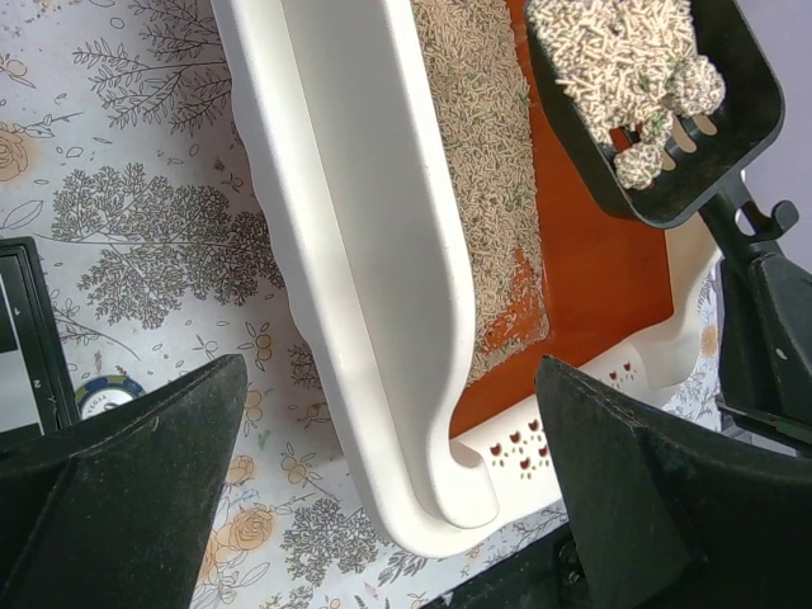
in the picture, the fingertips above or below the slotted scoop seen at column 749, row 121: below
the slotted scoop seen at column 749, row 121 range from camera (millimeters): 232
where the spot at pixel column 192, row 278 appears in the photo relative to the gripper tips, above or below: above
